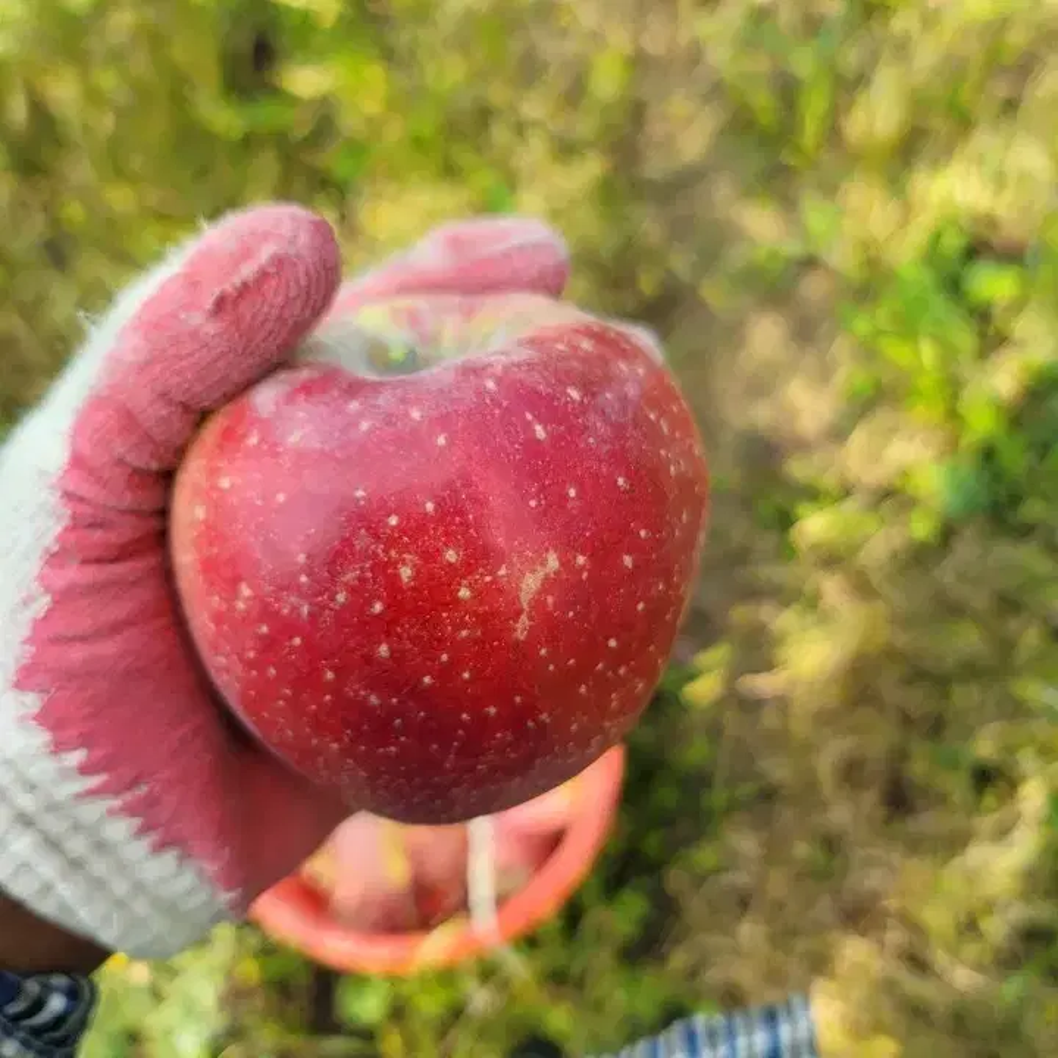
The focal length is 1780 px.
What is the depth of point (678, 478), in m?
1.009
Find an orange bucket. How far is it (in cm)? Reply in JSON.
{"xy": [456, 935], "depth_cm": 137.6}
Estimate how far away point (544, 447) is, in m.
0.960
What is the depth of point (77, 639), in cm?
107.0
